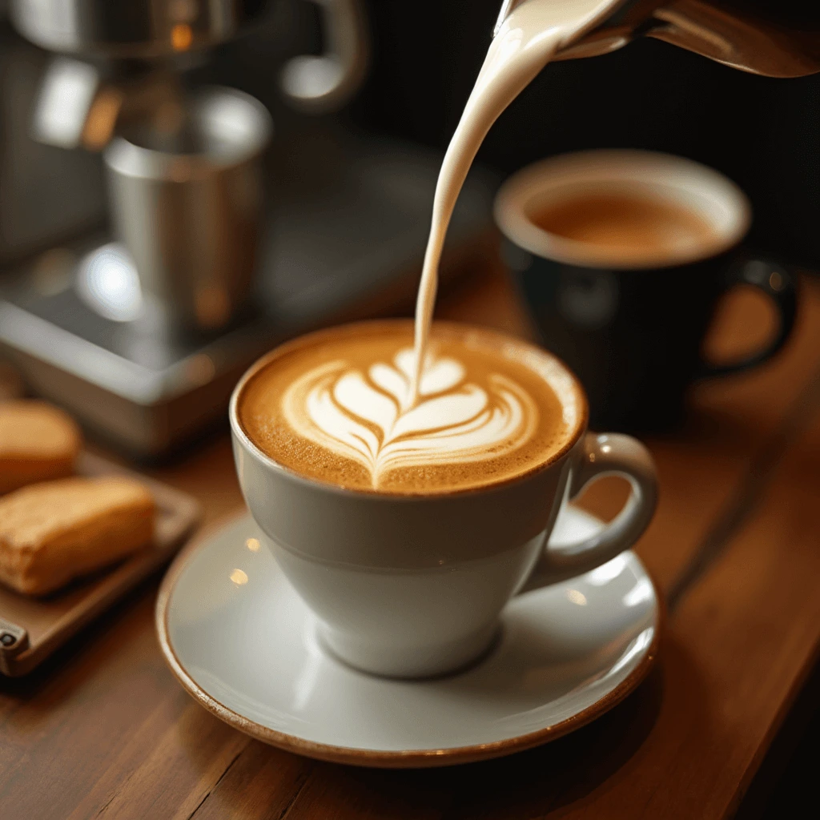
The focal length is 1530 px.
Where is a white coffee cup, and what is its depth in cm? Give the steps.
Location: (433, 548)
Edge pixels: (282, 568), (649, 518)
Size in the image = sqrt((649 - 282)^2 + (568 - 518)^2) = 370 px
Actual size: about 10.4 cm
Distance from the camera = focal length * actual size / size in the image = 1530 * 10.4 / 370 = 43.0 cm
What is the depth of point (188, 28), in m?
0.54
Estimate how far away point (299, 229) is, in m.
0.70
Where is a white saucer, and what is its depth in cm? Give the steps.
Location: (395, 717)
Edge pixels: (165, 651), (649, 668)
Size in the image = sqrt((649 - 165)^2 + (668 - 651)^2) = 484 px
Actual size: about 14.2 cm
Distance from the camera = focal length * actual size / size in the image = 1530 * 14.2 / 484 = 44.9 cm
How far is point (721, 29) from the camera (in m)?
0.42
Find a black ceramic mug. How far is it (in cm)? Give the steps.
Location: (636, 286)
Edge pixels: (547, 161), (705, 375)
Size in the image = sqrt((705 - 547)^2 + (375 - 161)^2) = 266 px
Actual size: about 10.0 cm
Distance from the camera = focal length * actual size / size in the image = 1530 * 10.0 / 266 = 57.5 cm
